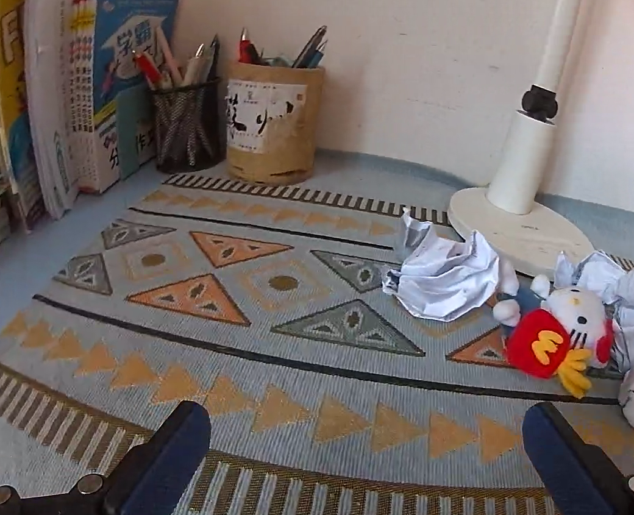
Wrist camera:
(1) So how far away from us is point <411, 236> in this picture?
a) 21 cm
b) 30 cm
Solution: a) 21 cm
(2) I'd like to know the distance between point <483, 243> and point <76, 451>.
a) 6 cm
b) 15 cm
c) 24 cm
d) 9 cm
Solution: c) 24 cm
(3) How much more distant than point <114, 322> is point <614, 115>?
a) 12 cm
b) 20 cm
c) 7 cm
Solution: a) 12 cm
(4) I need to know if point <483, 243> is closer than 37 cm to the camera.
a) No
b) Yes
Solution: b) Yes
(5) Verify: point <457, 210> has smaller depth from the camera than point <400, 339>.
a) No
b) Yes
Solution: a) No
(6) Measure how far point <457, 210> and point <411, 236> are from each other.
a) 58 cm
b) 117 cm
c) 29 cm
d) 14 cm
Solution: d) 14 cm
